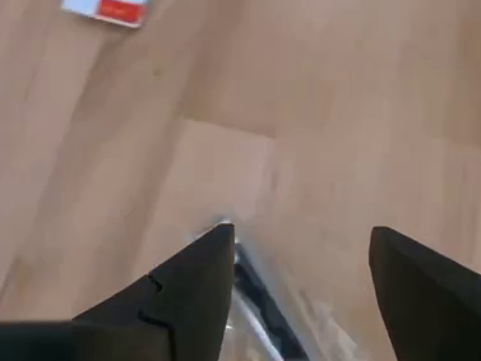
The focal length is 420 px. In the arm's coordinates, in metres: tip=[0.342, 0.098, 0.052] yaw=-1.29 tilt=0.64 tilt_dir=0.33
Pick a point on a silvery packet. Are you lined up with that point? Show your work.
Silvery packet: pixel (278, 315)
Going straight down, the gripper lands at: (305, 256)
Gap right in the image ≈ -0.011 m
Gap up in the image ≈ -0.023 m
Image right, in the arm's axes = (cos(yaw), sin(yaw)) = (cos(-1.29), sin(-1.29)) = (0.277, -0.961)
Image up, in the arm's axes = (-sin(yaw), cos(yaw)) = (0.961, 0.277)
Move = gap right × image right + gap up × image up = -0.011 × (0.277, -0.961) + (-0.023) × (0.961, 0.277) = (-0.025, 0.004) m
Goal = tip + move = (0.342, 0.098) + (-0.025, 0.004) = (0.317, 0.102) m
Length of the move = √((-0.025)² + 0.004²) = 0.025 m
Lined up (within 0.02 m)? 0.025 ≥ 0.02, so no
